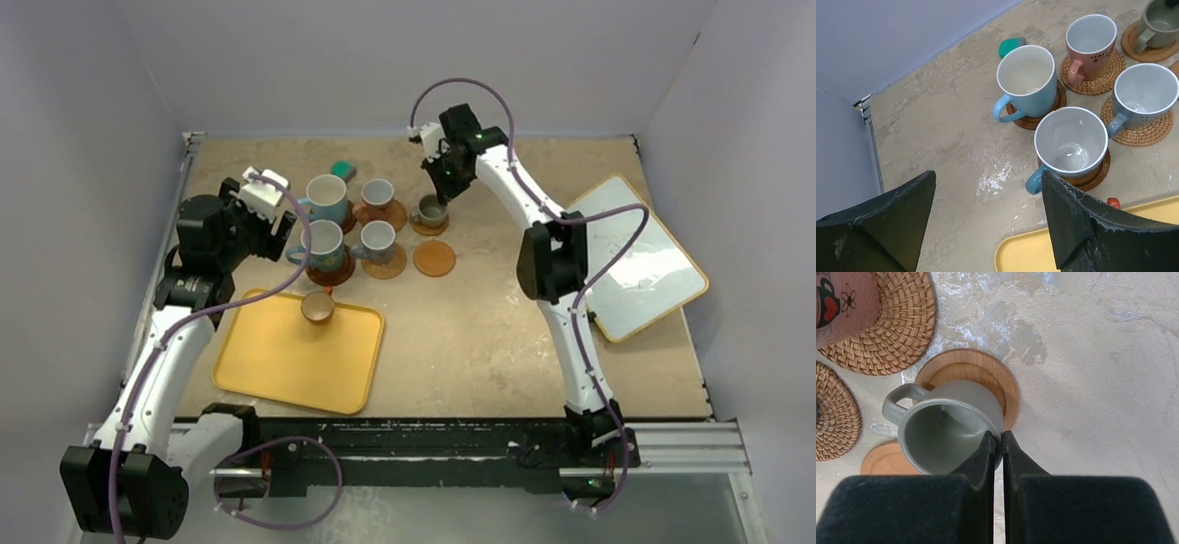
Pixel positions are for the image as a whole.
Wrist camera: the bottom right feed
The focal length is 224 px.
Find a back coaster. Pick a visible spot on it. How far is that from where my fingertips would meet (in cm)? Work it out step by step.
Where the fingertips would meet: pixel (999, 434), depth ≈ 15.0 cm
Back coaster: pixel (981, 368), depth ≈ 17.8 cm
Forward = object depth - fingertip depth = 17.8 - 15.0 = 2.8 cm
Right of the fingertips ≈ -1.5 cm
Down from the fingertips ≈ -5.0 cm
Total distance = sqrt(forward^2 + right^2 + down^2) = sqrt(2.8^2 + (-1.5)^2 + (-5.0)^2) = 5.9 cm
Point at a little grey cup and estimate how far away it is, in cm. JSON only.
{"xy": [947, 431], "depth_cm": 17.8}
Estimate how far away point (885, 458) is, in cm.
20.9
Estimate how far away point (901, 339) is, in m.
0.170
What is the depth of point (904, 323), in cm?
16.6
